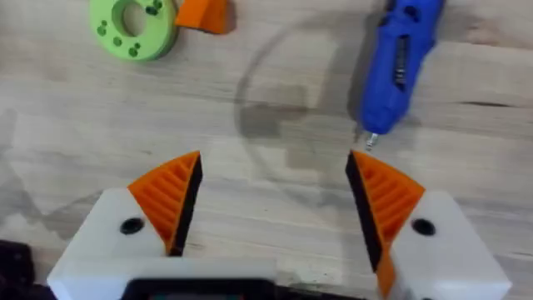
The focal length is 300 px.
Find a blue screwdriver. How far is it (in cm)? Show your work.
Pixel: (408, 24)
Edge pixels: (370, 67), (416, 77)
Size in pixels = sqrt((416 - 370)**2 + (77 - 67)**2) = 47 px
Real size ~ 4.3 cm
Depth = focal length * real size / size in pixels = 300 * 4.3 / 47 = 27.4 cm
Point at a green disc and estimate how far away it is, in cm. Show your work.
Pixel: (143, 47)
Edge pixels: (92, 30), (176, 30)
Size in pixels = 176 - 92 = 84 px
Real size ~ 8.8 cm
Depth = focal length * real size / size in pixels = 300 * 8.8 / 84 = 31.4 cm
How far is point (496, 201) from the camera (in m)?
0.35
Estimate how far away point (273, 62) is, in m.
0.33
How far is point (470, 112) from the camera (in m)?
0.33
